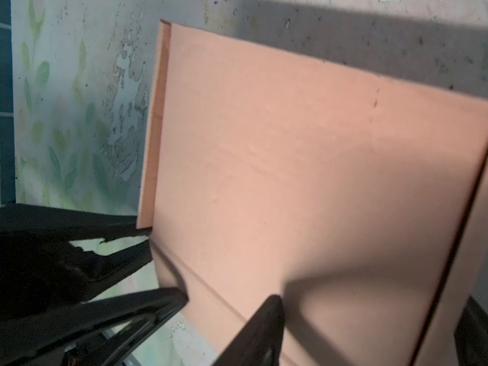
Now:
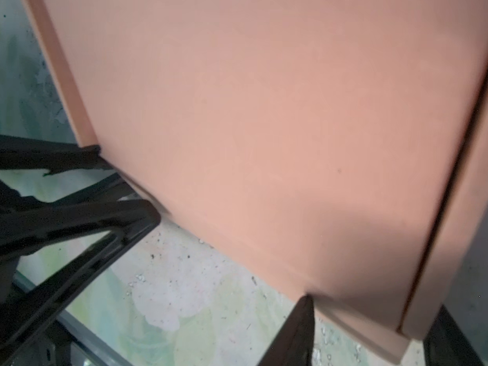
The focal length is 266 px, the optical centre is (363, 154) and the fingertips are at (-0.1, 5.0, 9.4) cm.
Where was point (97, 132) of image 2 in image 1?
[156, 211]
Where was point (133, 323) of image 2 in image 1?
[172, 362]
